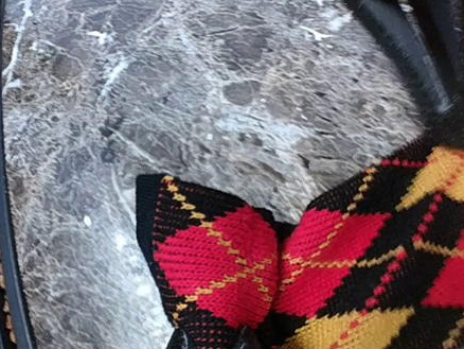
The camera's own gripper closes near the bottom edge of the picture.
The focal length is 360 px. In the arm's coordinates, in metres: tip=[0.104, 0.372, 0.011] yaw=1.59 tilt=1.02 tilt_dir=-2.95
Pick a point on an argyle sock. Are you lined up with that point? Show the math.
Argyle sock: pixel (410, 257)
Going straight down, the gripper lands at: (213, 343)
Error right in the picture ≈ 0.059 m
Error up in the picture ≈ 0.019 m
Picture right, in the arm's axes = (cos(yaw), sin(yaw)) = (cos(1.59), sin(1.59)) = (-0.019, 1.000)
Picture up, in the arm's axes = (-sin(yaw), cos(yaw)) = (-1.000, -0.019)
Move = error right * picture right + error up * picture up = 0.059 * (-0.019, 1.000) + 0.019 * (-1.000, -0.019) = (-0.020, 0.059) m
Target = tip + move = (0.104, 0.372) + (-0.020, 0.059) = (0.084, 0.431) m
Distance to move = sqrt((-0.020)^2 + 0.059^2) = 0.062 m
Lined up (within 0.02 m)? 0.062 >= 0.02, so no
